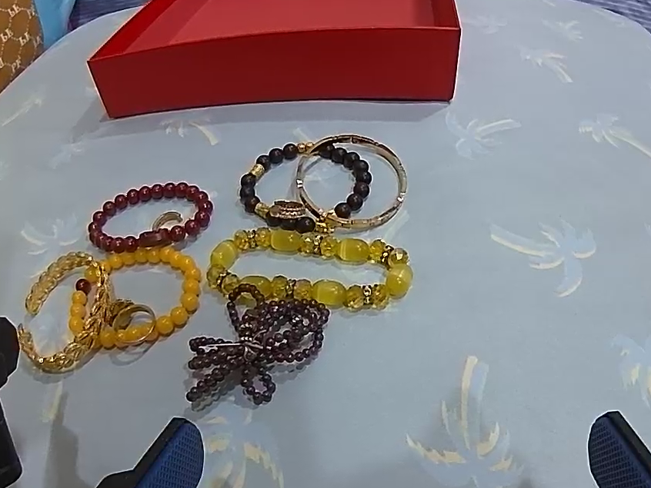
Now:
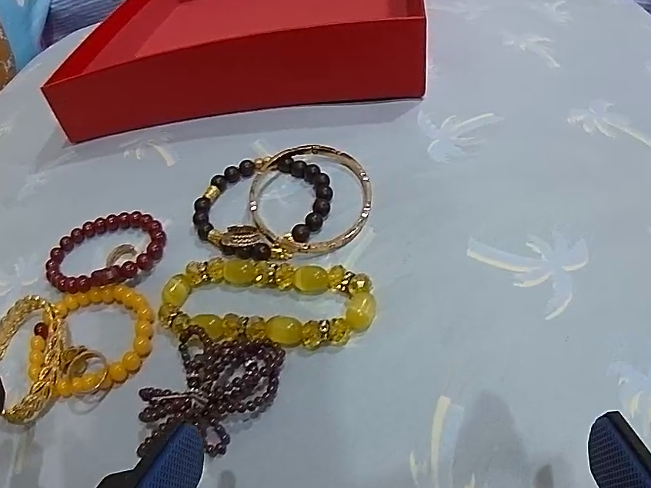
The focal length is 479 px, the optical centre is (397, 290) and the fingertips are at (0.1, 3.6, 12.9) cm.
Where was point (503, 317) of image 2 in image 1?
[521, 294]
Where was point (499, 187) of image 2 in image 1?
[517, 183]
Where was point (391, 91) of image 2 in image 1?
[421, 93]
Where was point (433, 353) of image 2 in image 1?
[461, 319]
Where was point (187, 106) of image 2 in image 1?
[226, 91]
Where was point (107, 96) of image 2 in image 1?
[149, 76]
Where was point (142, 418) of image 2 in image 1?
[190, 366]
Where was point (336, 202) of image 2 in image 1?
[374, 186]
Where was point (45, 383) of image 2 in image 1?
[90, 333]
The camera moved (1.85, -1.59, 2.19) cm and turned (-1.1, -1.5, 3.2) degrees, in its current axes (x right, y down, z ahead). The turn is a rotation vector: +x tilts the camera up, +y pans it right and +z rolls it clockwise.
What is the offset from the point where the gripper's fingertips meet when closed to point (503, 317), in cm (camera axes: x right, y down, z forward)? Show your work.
Same point in image 1: (521, 294)
Lens distortion: small
Corrected for the turn = (521, 294) rotated by (1.1, 1.5, -3.2) degrees = (534, 277)
Disparity in y = 277 − 317 = -40 px
Pixels from centre = 277 − 290 = -13 px
Depth = (focal length × move down − pixels from centre × move ahead) / disparity = (479 × (-1.59) − (-13) × 2.19) / (-40) = (-761.61 − (-28.47)) / (-40) = -733.14 / (-40) = 18.3 cm
Right of the camera = (x − centre x) × depth / focal length = (503 − 397) × 18.3 / 479 = 4.0 cm
Down from the camera = (y − centre y) × depth / focal length = (317 − 290) × 18.3 / 479 = 1.0 cm
Offset = (right, down, depth) − fingertips = (4.0, 1.0, 18.3) − (0.1, 3.6, 12.9) = (3.9, -2.6, 5.4) cm
If I closed now, would that point be between the fingertips? no
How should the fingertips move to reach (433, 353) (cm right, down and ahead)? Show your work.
Same point in image 1: (461, 319)
Lens distortion: small
Corrected for the turn = (461, 319) rotated by (1.1, 1.5, -3.2) degrees = (475, 306)
Disparity in y = 306 − 353 = -47 px
Pixels from centre = 306 − 290 = 16 px
Depth = (focal length × move down − pixels from centre × move ahead) / disparity = (479 × (-1.59) − 16 × 2.19) / (-47) = (-761.61 − 35.04) / (-47) = -796.65 / (-47) = 16.9 cm
Right of the camera = (x − centre x) × depth / focal length = (433 − 397) × 16.9 / 479 = 1.3 cm
Down from the camera = (y − centre y) × depth / focal length = (353 − 290) × 16.9 / 479 = 2.2 cm
Offset = (right, down, depth) − fingertips = (1.3, 2.2, 16.9) − (0.1, 3.6, 12.9) = (1.2, -1.4, 4.0) cm
If I closed now, would that point be between the fingertips? no
